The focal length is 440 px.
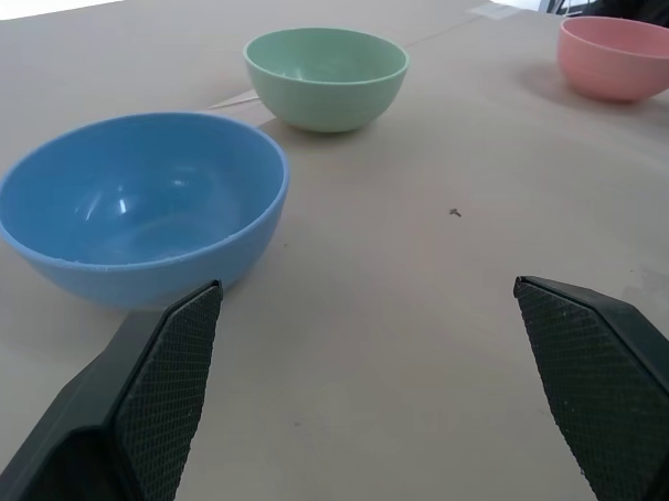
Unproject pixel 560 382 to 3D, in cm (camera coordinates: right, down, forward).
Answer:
(4.5, 2.6, 8.6)

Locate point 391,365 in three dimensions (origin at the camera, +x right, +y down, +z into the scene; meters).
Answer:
(0.026, 0.053, 0.197)

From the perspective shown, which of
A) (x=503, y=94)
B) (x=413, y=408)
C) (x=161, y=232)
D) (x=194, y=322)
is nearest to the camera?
(x=194, y=322)

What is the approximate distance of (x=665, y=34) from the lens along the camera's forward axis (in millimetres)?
448

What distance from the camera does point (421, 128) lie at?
375 mm

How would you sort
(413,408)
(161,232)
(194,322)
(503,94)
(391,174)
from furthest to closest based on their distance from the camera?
(503,94) > (391,174) > (161,232) > (413,408) > (194,322)

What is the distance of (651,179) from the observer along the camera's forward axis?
1.091 ft

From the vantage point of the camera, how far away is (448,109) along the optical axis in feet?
1.34

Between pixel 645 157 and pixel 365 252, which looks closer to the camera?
pixel 365 252

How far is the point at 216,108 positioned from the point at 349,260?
217 millimetres

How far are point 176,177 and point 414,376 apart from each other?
182 millimetres

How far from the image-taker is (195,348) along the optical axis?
0.09 m

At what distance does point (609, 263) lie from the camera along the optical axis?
261mm

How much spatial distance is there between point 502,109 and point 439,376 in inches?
12.48

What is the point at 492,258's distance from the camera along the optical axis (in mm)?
257

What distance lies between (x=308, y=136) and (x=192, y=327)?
287mm

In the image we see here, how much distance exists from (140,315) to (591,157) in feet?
1.25

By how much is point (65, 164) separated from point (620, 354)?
263 millimetres

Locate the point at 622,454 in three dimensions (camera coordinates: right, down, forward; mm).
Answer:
(46, 32, 68)

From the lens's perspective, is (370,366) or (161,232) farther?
(161,232)

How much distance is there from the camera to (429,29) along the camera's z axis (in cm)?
61.2

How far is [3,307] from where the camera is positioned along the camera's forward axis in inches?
8.38

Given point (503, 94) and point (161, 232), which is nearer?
point (161, 232)
